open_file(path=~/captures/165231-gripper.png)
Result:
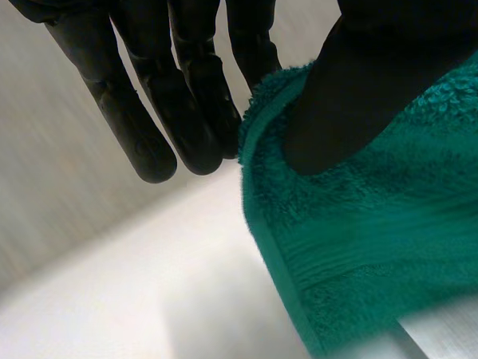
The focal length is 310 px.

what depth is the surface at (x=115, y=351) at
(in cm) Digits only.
26.6
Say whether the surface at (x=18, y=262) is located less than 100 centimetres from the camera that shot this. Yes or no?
yes
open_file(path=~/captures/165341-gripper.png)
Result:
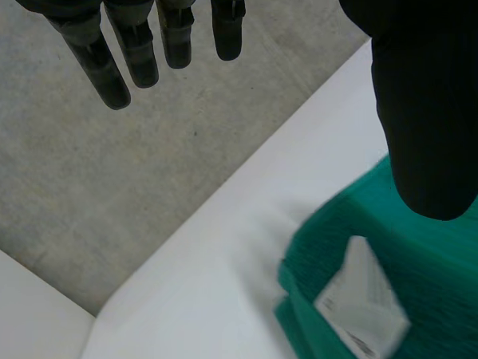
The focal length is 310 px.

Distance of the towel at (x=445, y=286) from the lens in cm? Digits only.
14.3
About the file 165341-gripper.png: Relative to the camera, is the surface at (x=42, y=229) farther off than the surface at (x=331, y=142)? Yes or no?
yes
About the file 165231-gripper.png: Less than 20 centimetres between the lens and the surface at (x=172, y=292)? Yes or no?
no
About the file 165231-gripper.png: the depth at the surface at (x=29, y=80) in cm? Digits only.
50.5
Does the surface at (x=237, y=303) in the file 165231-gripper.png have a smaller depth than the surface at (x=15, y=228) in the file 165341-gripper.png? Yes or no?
yes
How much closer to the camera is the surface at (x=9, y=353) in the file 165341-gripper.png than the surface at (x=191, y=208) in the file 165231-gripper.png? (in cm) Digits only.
13.4
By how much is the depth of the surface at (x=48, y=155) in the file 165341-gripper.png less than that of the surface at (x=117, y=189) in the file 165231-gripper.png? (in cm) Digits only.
7.9
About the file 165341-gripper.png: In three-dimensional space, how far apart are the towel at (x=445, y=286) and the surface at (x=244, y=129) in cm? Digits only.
45.9
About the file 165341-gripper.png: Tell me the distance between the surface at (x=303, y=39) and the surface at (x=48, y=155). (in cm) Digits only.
48.5
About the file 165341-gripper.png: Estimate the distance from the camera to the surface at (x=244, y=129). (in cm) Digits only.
57.1
